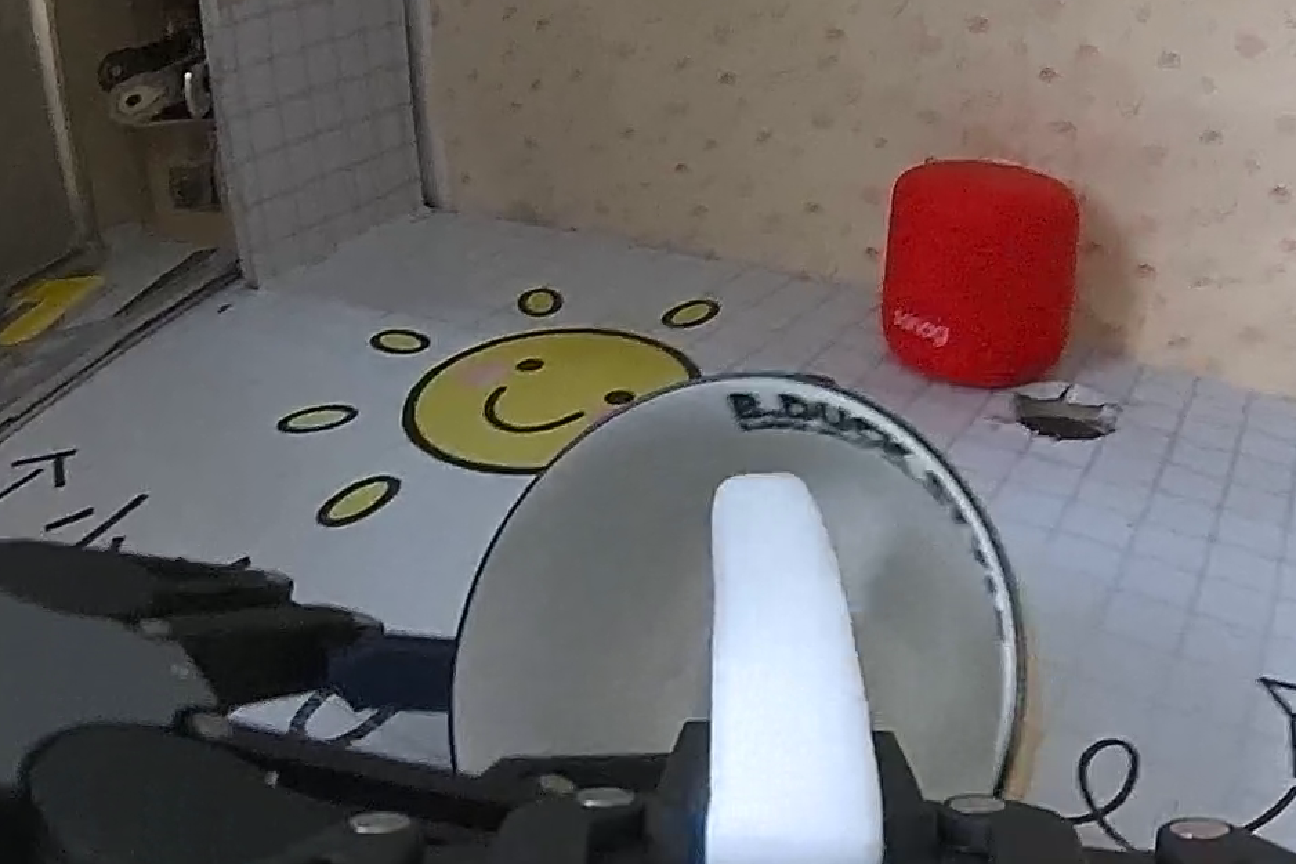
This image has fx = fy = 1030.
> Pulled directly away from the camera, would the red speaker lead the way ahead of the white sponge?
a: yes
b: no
a
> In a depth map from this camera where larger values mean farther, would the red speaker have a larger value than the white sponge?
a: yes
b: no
a
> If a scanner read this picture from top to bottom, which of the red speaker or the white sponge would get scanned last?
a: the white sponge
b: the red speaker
a
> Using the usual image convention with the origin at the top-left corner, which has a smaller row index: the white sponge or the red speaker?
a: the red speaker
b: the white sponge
a
